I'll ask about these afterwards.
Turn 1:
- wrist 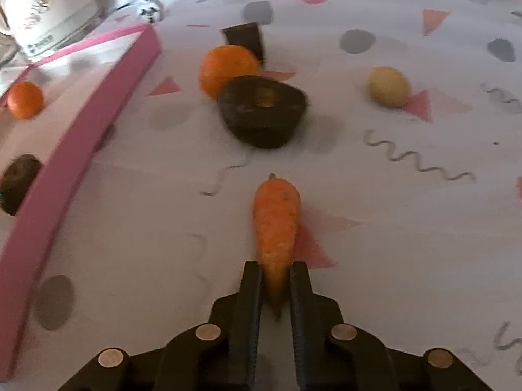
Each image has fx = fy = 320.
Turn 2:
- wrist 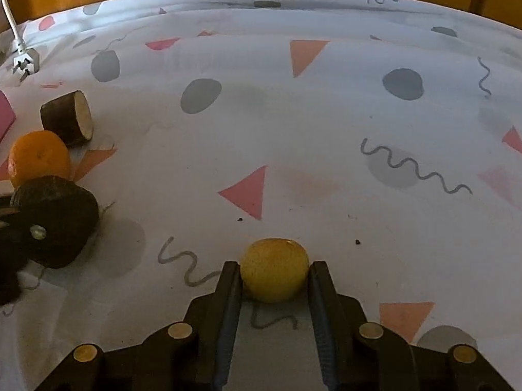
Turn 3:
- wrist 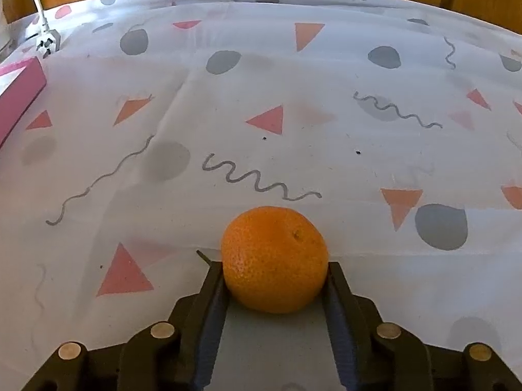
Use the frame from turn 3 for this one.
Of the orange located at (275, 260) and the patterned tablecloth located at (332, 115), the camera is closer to the orange.
